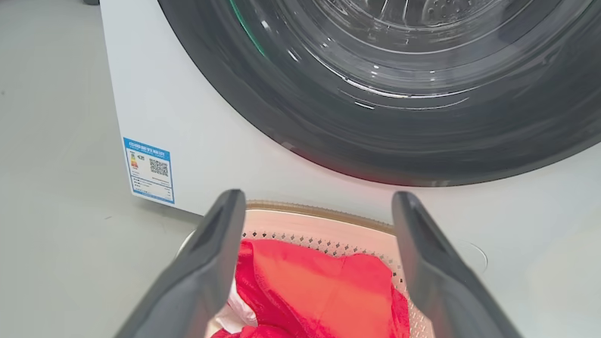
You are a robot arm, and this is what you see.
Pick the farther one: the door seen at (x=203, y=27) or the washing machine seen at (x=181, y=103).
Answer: The washing machine.
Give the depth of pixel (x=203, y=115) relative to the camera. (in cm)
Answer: 43.6 cm.
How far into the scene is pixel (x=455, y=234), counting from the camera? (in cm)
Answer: 45.5 cm.
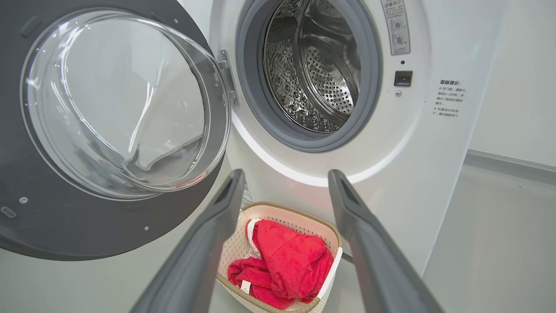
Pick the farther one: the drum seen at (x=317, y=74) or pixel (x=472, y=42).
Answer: The drum seen at (x=317, y=74).
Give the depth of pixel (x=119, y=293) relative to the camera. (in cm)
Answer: 57.1 cm.
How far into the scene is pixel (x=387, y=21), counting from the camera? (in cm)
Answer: 27.7 cm.
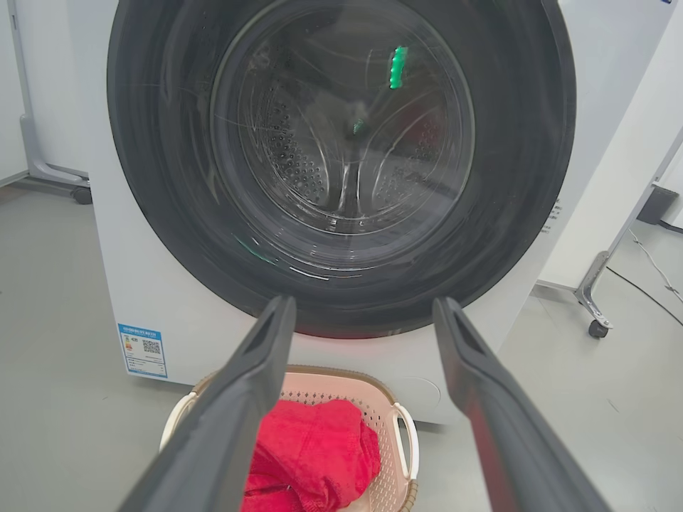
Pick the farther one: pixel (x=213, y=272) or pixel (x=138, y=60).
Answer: Pixel (x=213, y=272).
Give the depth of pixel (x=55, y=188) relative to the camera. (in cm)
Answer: 101.4 cm.
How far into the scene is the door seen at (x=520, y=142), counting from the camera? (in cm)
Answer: 33.7 cm.
